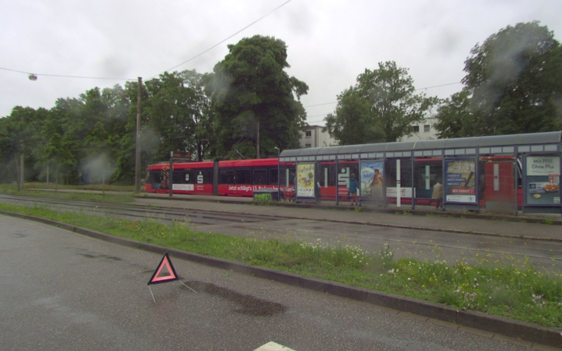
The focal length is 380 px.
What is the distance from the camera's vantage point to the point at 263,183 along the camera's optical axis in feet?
101

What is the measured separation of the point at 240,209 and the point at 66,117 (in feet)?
215

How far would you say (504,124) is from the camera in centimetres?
4068

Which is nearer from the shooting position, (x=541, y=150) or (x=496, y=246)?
(x=541, y=150)

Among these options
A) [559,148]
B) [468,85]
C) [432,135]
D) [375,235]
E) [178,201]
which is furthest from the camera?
[432,135]

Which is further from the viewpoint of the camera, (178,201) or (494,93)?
(494,93)

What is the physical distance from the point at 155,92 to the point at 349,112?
101ft

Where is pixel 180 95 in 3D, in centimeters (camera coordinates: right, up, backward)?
(-1614, 1254, -6032)

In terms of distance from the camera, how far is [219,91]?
1812 inches

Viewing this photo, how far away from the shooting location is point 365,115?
51.1 m

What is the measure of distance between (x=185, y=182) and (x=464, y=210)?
27491mm

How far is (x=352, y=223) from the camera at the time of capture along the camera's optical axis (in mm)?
14793

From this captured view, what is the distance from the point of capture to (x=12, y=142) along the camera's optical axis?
40.8 metres

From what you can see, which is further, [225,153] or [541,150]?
[225,153]

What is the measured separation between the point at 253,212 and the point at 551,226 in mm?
12414

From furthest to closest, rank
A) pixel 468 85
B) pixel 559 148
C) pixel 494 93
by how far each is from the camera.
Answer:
pixel 468 85, pixel 494 93, pixel 559 148

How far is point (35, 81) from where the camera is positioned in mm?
26586

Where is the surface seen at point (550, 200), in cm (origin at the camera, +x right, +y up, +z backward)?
(976, -88, -1381)

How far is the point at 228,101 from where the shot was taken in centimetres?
4405

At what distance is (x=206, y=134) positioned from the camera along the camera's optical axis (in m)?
50.3

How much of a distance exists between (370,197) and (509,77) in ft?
102

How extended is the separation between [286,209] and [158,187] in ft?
77.7

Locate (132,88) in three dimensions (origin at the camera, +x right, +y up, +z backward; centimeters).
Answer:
(-2636, 1496, -6684)
